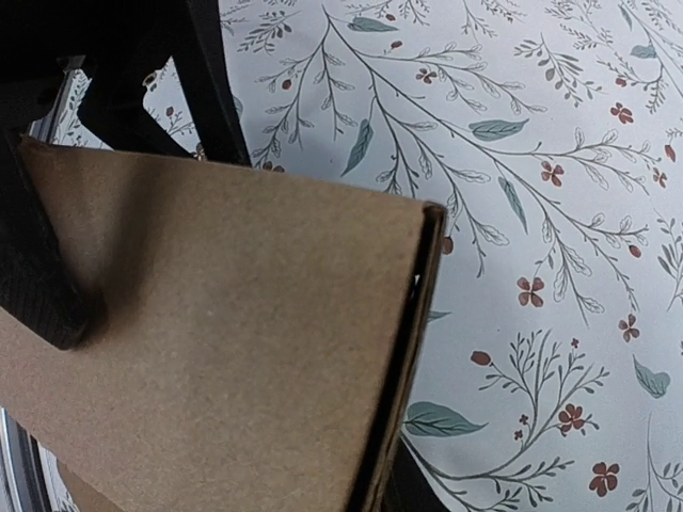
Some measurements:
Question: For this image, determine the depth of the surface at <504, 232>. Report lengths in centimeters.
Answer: 15.1

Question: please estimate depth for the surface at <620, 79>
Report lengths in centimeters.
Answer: 17.2

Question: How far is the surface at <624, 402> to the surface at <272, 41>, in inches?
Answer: 11.2

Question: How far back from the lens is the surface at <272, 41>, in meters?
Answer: 0.211

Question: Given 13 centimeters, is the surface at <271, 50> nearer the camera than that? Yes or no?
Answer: no

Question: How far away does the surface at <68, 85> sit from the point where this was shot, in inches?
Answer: 9.4

